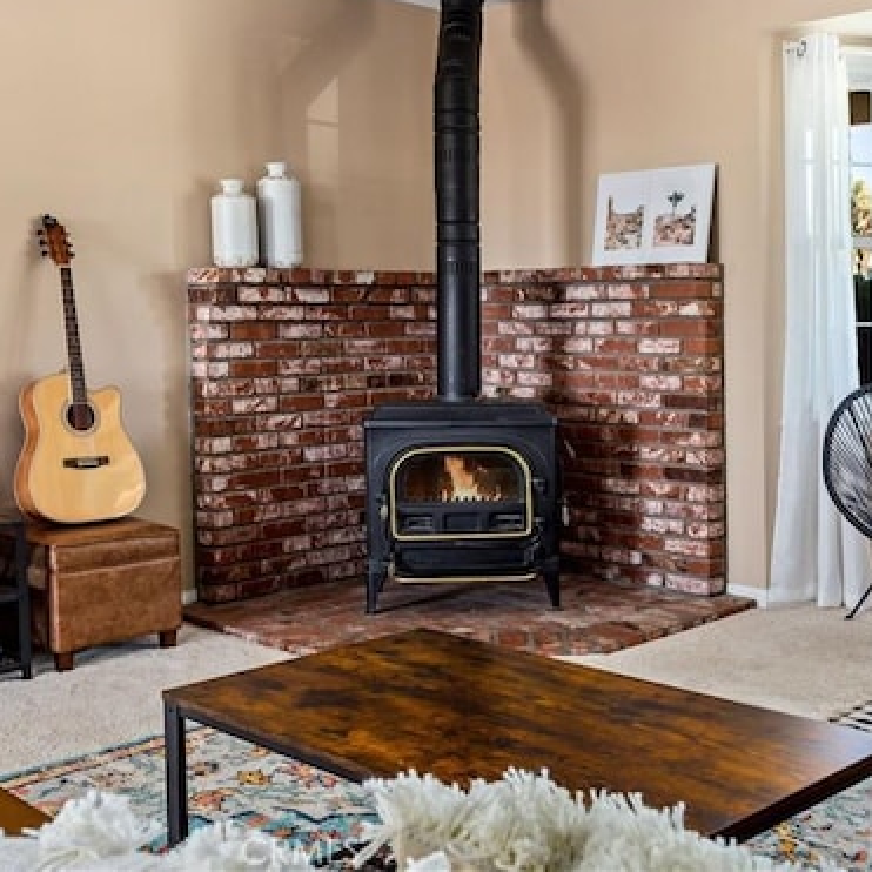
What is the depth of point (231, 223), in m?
4.89
